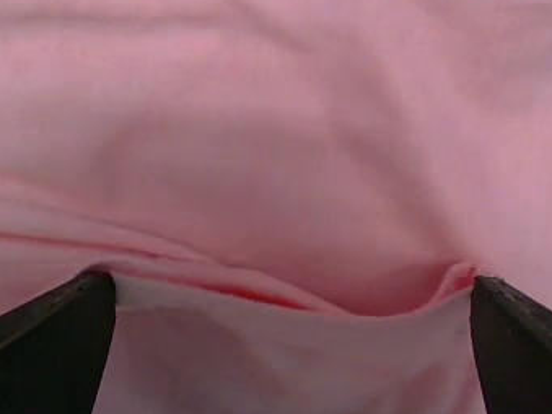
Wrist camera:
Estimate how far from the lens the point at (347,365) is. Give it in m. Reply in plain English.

0.162 m, roughly.

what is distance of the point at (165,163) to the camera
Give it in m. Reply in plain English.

I'd say 0.160 m.

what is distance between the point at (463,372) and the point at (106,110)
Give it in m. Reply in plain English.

Around 0.111 m, point to point.

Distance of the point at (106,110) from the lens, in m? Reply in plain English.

It's about 0.157 m away.

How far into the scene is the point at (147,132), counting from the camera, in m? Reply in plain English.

Roughly 0.158 m.

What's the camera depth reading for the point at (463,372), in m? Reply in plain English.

It's roughly 0.163 m from the lens.

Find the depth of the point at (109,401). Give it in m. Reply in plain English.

0.162 m or so.

